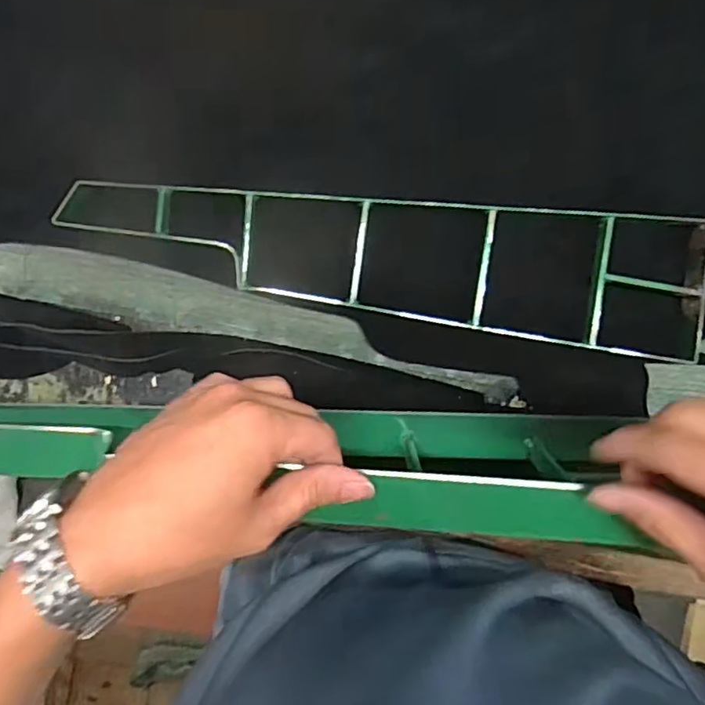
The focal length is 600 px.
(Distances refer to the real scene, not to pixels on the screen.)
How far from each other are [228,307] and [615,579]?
1.263ft

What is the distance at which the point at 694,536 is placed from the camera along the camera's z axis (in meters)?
0.28

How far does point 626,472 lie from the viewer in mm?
310

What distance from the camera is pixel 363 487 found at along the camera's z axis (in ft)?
1.02

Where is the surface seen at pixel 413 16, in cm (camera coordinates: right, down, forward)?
(4.8, -26.2, 46.3)

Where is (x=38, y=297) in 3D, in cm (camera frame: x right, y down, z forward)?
(-25.8, -4.6, 49.1)

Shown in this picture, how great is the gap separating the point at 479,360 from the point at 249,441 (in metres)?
0.29

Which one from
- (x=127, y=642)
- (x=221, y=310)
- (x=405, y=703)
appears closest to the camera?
(x=405, y=703)

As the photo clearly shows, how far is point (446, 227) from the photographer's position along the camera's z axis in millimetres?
459

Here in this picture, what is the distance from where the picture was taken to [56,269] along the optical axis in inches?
19.32

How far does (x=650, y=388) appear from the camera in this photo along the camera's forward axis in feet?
1.64

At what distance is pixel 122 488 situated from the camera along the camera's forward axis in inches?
10.24

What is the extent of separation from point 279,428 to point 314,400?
0.22 meters

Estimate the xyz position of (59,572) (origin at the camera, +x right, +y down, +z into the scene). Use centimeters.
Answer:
(-11.9, 9.0, 24.7)

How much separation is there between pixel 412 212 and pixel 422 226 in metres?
0.01

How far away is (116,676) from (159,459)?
1.60m

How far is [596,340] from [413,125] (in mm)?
225

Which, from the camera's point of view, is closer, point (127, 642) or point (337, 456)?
point (337, 456)

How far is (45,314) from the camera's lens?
49.7cm

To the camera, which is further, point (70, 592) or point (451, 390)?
point (451, 390)

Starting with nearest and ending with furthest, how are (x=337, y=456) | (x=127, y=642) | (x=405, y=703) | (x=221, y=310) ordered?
(x=405, y=703) → (x=337, y=456) → (x=221, y=310) → (x=127, y=642)

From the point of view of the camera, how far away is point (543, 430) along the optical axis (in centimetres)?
41.0

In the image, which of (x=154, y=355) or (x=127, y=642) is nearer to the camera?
(x=154, y=355)
